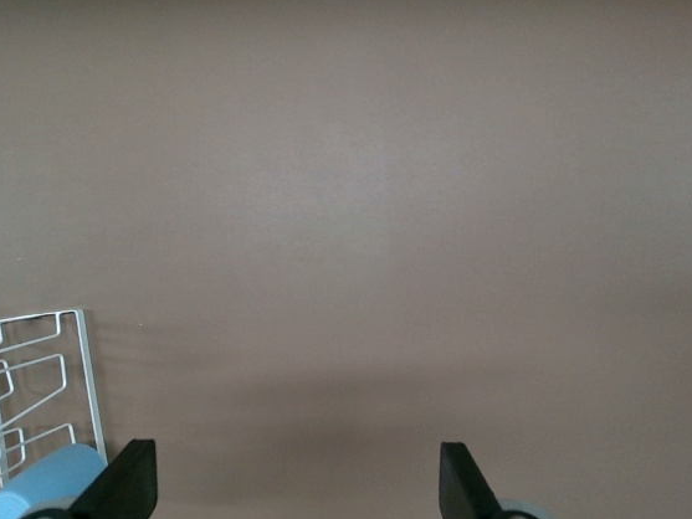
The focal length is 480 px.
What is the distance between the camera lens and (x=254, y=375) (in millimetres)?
587

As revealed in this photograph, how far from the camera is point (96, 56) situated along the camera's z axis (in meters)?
0.586

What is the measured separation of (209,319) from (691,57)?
0.652 metres

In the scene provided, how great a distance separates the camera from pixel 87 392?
1.925 ft

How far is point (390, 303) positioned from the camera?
1.919ft

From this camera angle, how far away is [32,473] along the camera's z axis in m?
0.478

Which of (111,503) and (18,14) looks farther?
(18,14)

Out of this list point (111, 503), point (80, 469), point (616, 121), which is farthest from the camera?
point (616, 121)

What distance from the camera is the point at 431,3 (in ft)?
1.905

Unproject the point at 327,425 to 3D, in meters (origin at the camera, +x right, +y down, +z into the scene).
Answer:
(-0.023, 0.204, 0.586)

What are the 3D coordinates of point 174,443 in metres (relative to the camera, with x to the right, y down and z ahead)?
(-0.215, 0.231, 0.588)

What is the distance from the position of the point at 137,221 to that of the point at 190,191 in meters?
0.077

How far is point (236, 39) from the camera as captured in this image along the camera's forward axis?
0.584 meters

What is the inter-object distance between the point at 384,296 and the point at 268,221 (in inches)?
6.57

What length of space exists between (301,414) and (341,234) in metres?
0.226

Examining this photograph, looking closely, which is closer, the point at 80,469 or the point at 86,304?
the point at 80,469

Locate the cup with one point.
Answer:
[35, 500]

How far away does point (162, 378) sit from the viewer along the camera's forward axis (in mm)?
588
